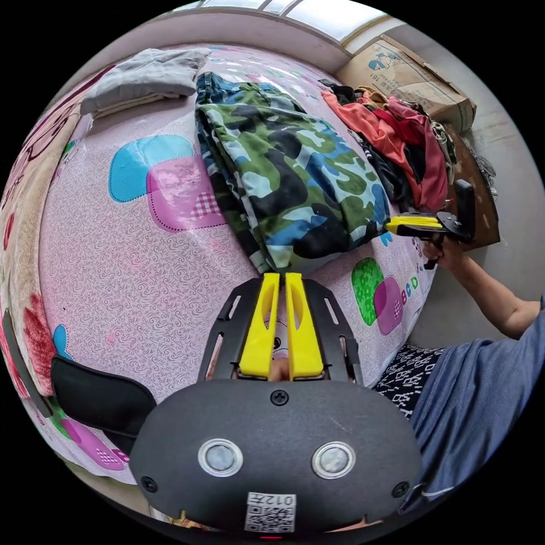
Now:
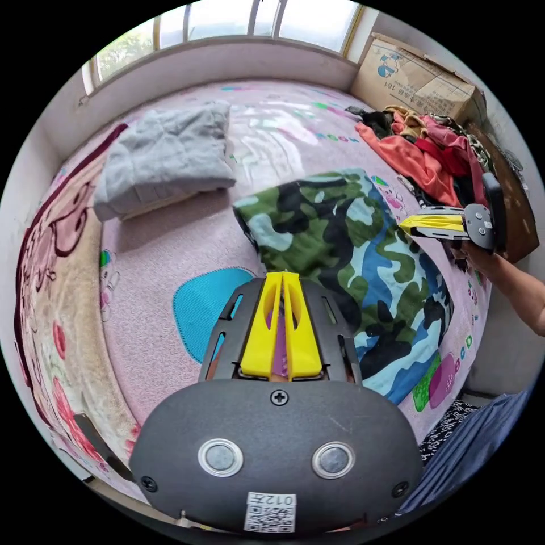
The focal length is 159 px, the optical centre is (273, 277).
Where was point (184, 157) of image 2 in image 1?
[162, 73]
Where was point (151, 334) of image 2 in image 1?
[85, 184]
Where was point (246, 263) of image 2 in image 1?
[186, 133]
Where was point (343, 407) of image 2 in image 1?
on the gripper
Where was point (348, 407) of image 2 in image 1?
on the gripper
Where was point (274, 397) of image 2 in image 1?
on the gripper
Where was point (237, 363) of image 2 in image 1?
on the gripper
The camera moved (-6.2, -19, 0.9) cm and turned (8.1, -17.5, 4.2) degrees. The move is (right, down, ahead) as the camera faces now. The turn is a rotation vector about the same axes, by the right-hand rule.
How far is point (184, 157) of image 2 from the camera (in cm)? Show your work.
Same point in image 1: (162, 73)
Lens distortion: too large to triangulate
Depth ≈ 21.5 cm
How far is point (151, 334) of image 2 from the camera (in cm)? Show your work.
Same point in image 1: (85, 184)
Lens distortion: too large to triangulate
Depth ≈ 19.8 cm
